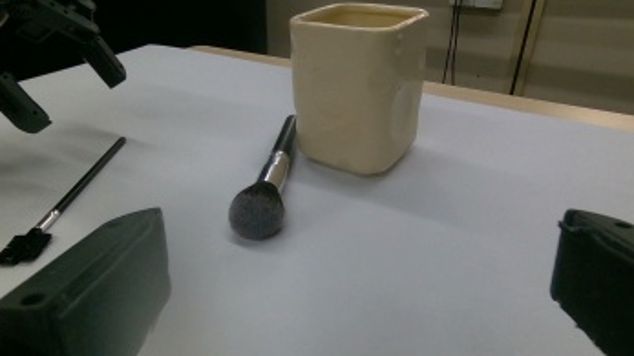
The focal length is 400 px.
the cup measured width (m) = 0.096
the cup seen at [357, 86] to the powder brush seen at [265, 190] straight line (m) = 0.091
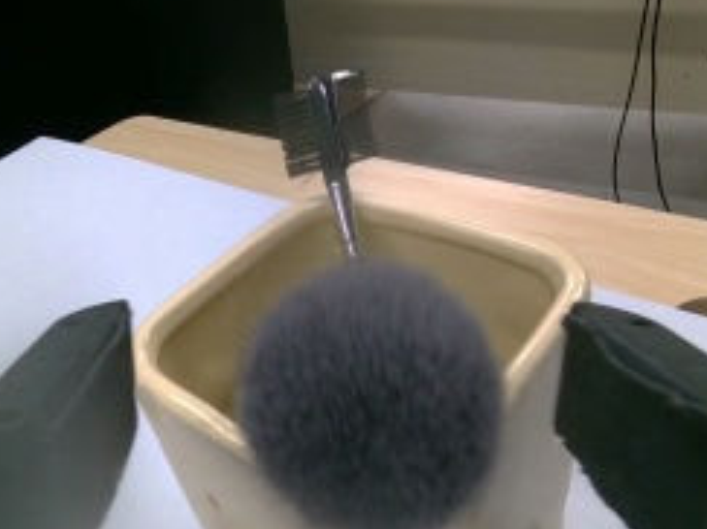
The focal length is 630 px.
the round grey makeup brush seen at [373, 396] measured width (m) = 0.030
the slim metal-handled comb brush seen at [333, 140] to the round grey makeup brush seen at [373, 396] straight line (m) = 0.114
